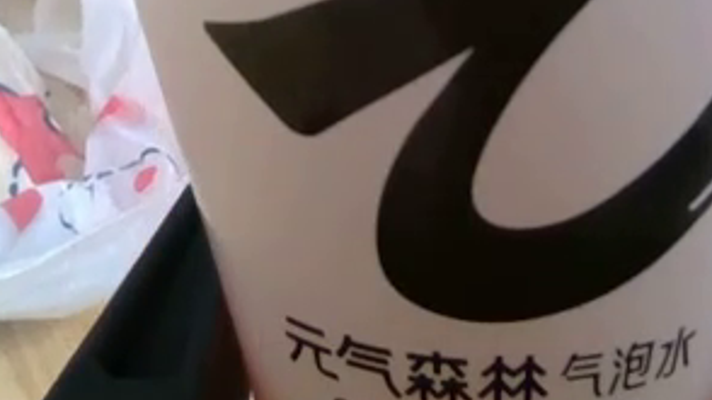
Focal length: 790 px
Query: Estimate how far from the lens the point at (x=209, y=42) is.
Result: 6.2cm
Query: Tell me how far into the scene the point at (x=340, y=306) sits, measured from the camera.
Result: 7.1cm
Query: does the point at (x=439, y=258) exceed 3cm in distance from the camera
Yes or no?
Result: Yes
Query: I'm trying to figure out if the point at (x=98, y=224) or the point at (x=684, y=42) is closer to the camera. Which?
Result: The point at (x=684, y=42)
Query: I'd like the distance from the camera to the point at (x=611, y=112).
Result: 5.7cm
Query: Looking at this photo, what's the depth of the point at (x=219, y=27)?
Result: 6.0cm
